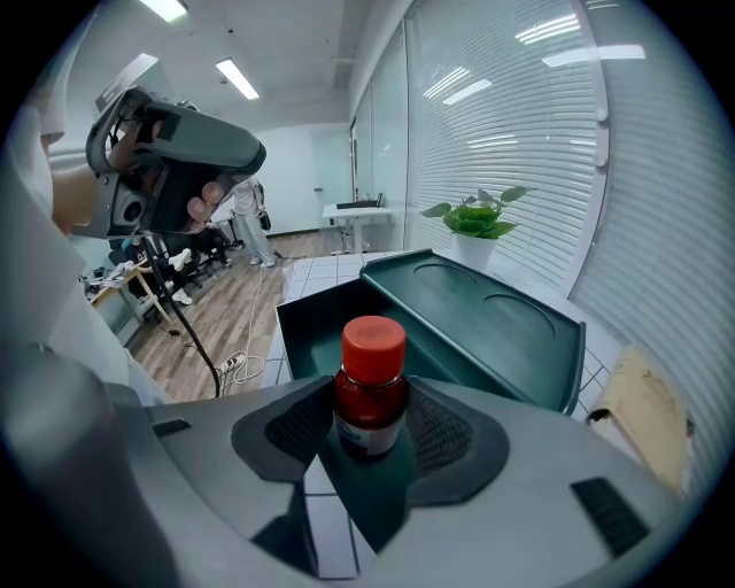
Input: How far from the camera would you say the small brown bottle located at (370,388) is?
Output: About 8.8 cm
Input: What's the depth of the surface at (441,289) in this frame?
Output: About 19.4 cm
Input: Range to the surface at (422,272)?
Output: About 23.3 cm
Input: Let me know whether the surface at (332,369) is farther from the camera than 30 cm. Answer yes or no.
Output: No
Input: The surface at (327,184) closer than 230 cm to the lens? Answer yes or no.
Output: No
